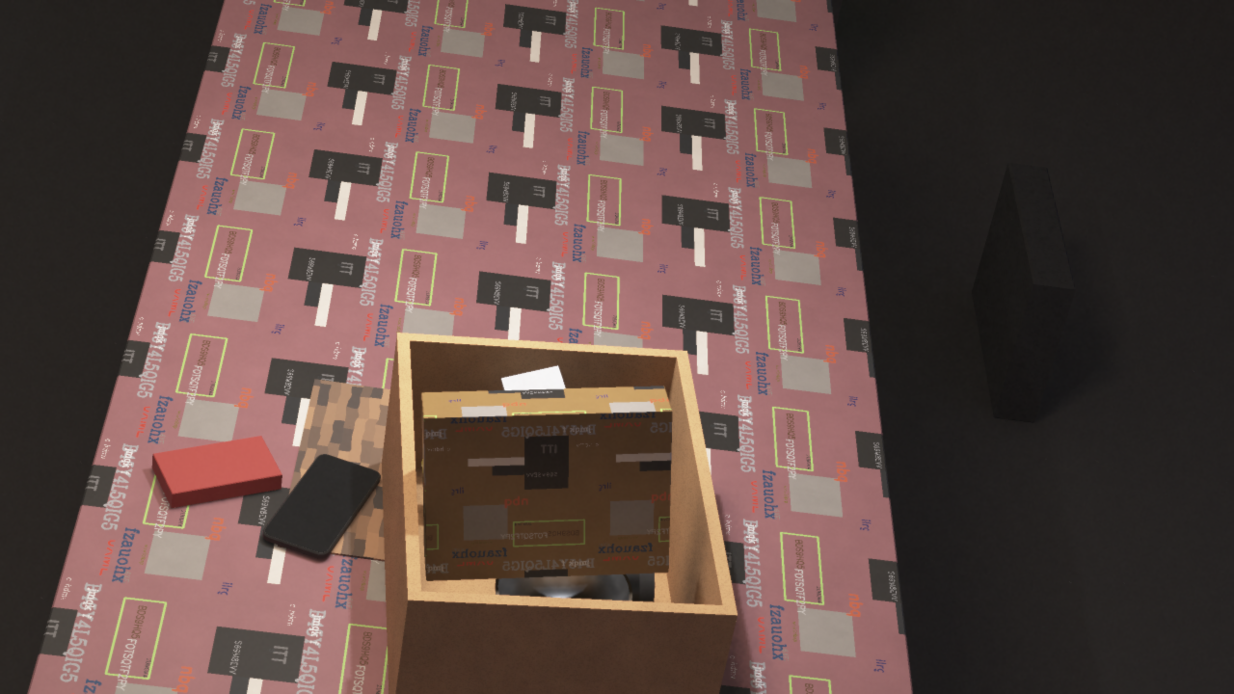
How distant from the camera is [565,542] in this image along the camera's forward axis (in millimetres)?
2398

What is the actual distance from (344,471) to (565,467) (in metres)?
0.365

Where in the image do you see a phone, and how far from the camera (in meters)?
(321,506), 2.599 meters

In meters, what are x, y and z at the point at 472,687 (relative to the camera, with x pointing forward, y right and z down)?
(2.338, -0.132, 0.313)

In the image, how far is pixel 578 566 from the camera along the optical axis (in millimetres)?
2409

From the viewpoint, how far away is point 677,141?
3.298 metres

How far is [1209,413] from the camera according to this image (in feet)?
15.111

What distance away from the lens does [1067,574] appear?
4177 mm

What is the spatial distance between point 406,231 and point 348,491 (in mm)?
505

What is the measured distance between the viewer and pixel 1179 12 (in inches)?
231.71

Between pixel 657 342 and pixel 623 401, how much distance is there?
21.96 inches

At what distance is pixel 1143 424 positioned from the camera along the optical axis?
179.11 inches

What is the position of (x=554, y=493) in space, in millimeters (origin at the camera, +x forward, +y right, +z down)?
(2378, -58, 136)

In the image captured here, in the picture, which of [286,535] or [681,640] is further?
[286,535]

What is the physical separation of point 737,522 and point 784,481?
9.6cm

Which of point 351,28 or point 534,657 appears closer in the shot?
point 534,657

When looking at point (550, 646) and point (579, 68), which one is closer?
point (550, 646)

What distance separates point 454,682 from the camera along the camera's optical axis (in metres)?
2.332
